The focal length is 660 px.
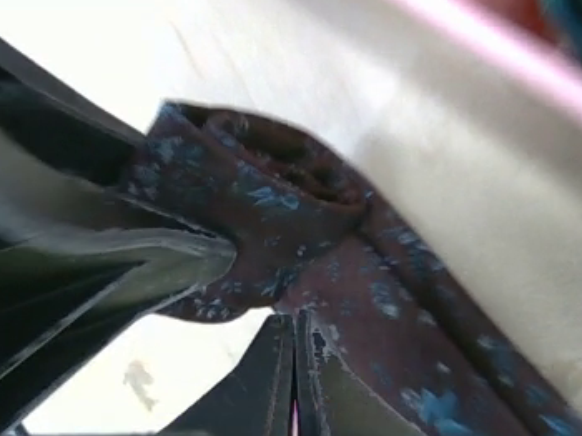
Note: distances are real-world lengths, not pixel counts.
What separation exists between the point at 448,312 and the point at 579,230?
0.043 meters

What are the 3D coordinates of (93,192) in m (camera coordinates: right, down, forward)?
(-0.035, -0.004, 0.116)

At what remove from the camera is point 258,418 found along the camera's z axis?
86 mm

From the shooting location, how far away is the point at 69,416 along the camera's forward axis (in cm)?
28.6

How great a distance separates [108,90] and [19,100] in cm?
16.6

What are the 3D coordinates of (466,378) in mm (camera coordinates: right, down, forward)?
(48, 44, 177)

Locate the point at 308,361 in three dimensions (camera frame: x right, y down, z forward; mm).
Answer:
(3, 25, 112)

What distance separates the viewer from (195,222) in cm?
15.4

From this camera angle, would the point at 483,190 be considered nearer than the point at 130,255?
No

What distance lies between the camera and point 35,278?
0.389 ft

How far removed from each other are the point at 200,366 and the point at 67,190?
0.154 meters

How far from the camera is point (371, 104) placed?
0.216 m

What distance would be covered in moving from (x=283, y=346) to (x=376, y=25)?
0.133 m

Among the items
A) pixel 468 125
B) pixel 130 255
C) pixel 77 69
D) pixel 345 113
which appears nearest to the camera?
pixel 130 255

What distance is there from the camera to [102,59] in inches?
11.25

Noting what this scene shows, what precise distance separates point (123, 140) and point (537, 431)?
0.424 feet

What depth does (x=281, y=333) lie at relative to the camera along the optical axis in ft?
0.422

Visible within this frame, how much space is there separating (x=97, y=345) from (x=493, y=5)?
0.114 metres

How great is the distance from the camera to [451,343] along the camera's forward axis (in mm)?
184

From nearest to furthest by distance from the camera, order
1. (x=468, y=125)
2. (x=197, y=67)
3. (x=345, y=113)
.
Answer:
(x=468, y=125) < (x=345, y=113) < (x=197, y=67)

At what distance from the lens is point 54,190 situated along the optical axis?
0.333 feet

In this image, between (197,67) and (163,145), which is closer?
(163,145)
